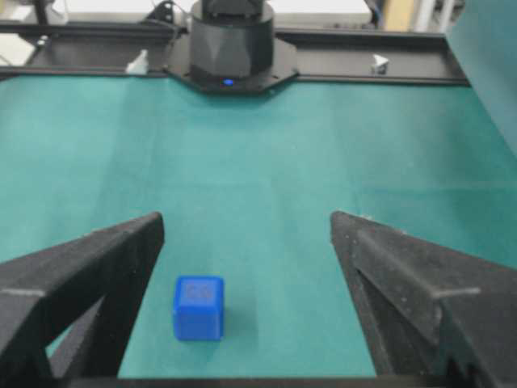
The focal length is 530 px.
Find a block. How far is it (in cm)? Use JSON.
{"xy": [199, 307], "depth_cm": 40.1}
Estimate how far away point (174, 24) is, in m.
0.807
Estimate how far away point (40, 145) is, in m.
0.606
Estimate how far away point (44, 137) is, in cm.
61.8
